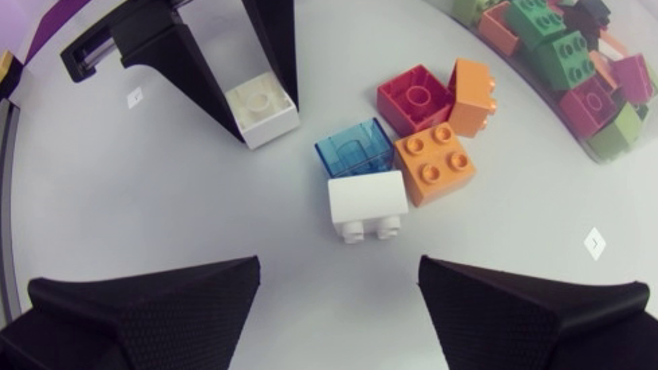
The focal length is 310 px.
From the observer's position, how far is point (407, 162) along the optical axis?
0.141 meters

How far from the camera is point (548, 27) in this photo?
124 mm

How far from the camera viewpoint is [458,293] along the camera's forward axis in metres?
0.077

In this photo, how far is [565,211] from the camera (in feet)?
0.461

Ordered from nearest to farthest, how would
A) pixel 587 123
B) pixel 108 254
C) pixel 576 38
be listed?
pixel 576 38 < pixel 587 123 < pixel 108 254

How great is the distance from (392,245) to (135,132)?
0.645 feet

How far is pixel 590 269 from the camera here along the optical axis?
4.95 inches

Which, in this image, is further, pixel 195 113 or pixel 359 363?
pixel 195 113

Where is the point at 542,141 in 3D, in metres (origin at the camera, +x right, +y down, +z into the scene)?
(0.134, -0.027, 0.157)

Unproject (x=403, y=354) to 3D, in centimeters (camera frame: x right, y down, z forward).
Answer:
(3.5, 8.2, 12.8)

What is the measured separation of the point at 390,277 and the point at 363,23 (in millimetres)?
177

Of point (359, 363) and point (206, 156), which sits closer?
point (359, 363)

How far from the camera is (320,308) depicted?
0.141 meters

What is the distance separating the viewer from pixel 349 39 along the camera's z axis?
200 millimetres

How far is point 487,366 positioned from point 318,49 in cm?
20.4

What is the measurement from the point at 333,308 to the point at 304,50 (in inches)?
6.57

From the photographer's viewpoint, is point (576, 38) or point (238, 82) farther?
point (238, 82)

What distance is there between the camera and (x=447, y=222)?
14.8 cm

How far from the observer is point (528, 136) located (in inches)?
6.28

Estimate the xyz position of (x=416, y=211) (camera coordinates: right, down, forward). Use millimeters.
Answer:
(45, 14, 152)

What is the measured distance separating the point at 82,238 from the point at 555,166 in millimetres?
327

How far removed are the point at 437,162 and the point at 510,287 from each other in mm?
90

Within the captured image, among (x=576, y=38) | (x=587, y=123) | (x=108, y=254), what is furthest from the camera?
(x=108, y=254)
